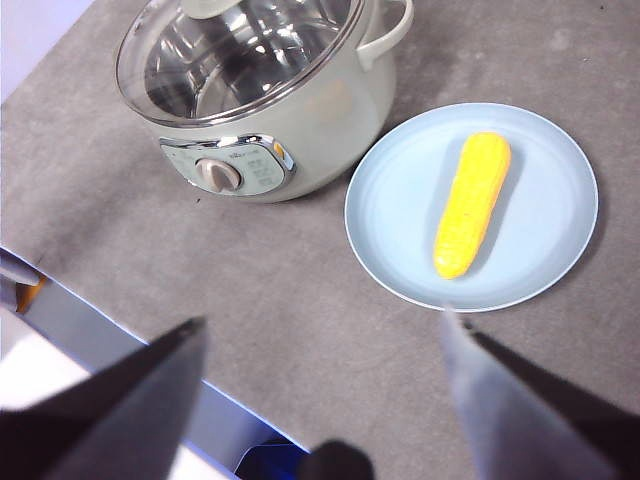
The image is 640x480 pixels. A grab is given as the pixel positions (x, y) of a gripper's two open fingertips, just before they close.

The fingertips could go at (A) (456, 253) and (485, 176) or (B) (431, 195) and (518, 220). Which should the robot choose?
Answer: B

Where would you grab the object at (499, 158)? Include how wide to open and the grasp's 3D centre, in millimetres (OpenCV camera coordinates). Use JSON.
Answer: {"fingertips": [[438, 207], [506, 222]], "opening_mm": 57, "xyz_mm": [120, -20, 380]}

